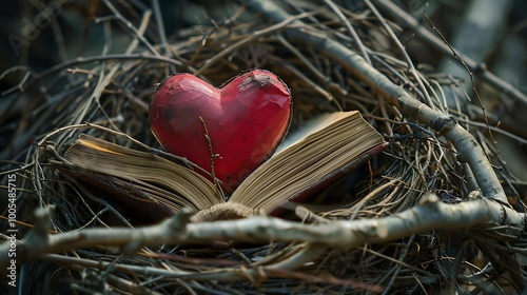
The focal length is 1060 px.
I'm curious how wide the red heart at [225, 120] is.
10.2 cm
Counting whichever dimension is longest, which is bigger, the thin stick at [212, 158] or the open book?
the open book
